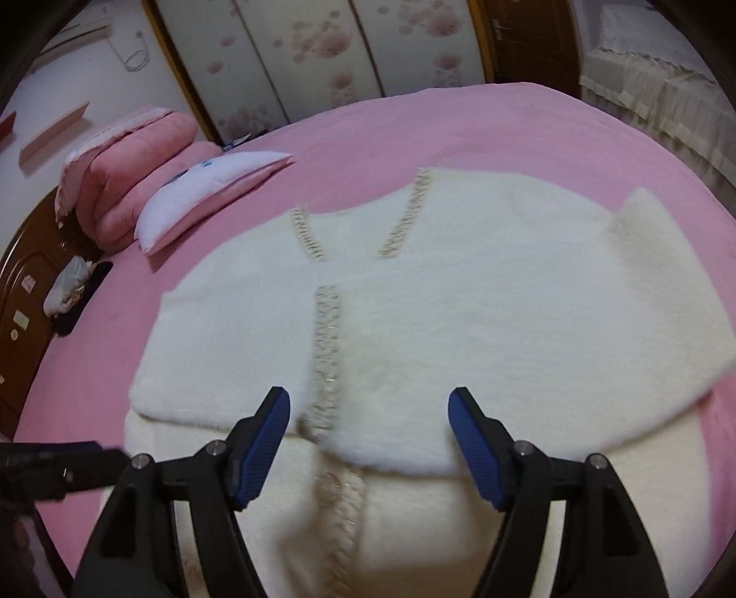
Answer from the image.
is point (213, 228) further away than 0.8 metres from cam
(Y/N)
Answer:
N
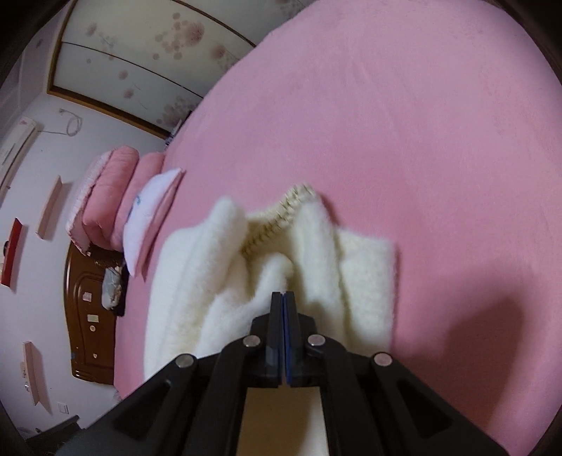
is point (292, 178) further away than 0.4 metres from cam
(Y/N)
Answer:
N
